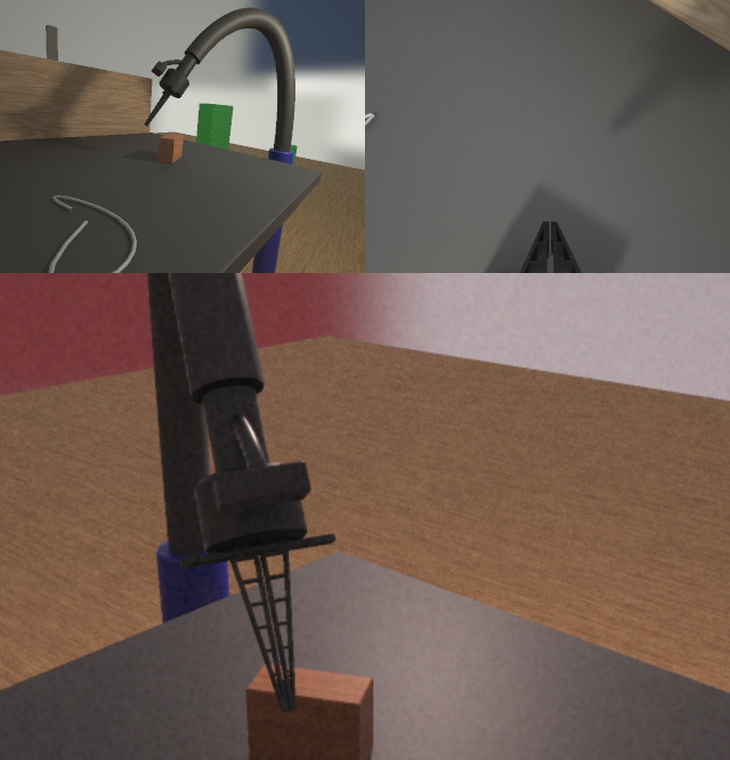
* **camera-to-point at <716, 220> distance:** 9.2 in.
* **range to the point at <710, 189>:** 9.8 in.
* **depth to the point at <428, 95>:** 13.6 in.
